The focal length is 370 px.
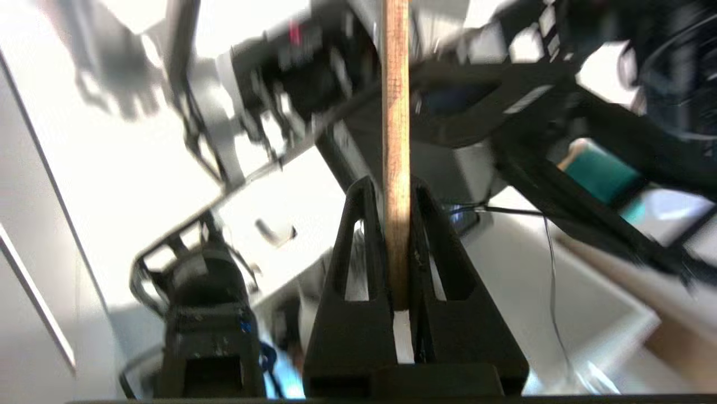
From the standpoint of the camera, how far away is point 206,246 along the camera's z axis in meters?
0.462

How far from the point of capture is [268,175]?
1.572 ft

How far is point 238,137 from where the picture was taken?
32.53 inches

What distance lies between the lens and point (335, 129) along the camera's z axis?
1.515 ft

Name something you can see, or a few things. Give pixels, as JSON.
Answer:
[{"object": "chopstick", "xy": [395, 113]}]

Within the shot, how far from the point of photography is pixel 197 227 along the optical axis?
47.7 centimetres

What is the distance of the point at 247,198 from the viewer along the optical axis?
18.87 inches

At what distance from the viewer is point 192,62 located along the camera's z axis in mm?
686

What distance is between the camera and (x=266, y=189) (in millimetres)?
485
